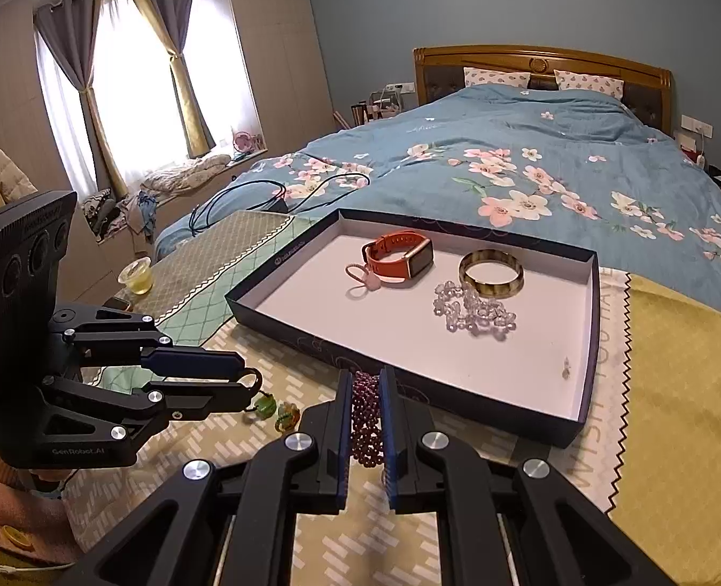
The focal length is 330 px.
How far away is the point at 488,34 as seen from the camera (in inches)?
62.20

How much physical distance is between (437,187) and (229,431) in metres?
0.542

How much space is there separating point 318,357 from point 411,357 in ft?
0.233

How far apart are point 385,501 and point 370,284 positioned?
19.8 cm

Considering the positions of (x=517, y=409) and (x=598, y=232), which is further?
(x=598, y=232)

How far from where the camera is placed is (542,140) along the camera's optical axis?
2.925ft

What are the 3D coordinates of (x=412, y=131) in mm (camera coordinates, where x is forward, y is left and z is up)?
(1078, -188, 583)

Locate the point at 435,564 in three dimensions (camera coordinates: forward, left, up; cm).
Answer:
(12.1, -3.8, -13.8)

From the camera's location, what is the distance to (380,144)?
3.695 feet

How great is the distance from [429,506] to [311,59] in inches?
123.71

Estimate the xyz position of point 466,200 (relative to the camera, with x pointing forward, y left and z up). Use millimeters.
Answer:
(540, -185, 163)

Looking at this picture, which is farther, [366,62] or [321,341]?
[366,62]

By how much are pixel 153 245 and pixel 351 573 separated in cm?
224.9

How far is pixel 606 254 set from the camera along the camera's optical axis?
393 mm

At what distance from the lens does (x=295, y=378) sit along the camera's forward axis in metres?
0.241

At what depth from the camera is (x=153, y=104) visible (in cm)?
181.6

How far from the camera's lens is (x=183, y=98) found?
1937mm

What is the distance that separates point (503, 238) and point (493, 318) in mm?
95

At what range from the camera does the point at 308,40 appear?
224.0 centimetres

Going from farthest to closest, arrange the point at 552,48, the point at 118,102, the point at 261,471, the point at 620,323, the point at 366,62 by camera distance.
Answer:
the point at 366,62 → the point at 118,102 → the point at 552,48 → the point at 620,323 → the point at 261,471

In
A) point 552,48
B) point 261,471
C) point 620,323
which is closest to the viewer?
point 261,471

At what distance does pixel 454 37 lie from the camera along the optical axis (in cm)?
173.1

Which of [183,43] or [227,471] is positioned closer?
[227,471]
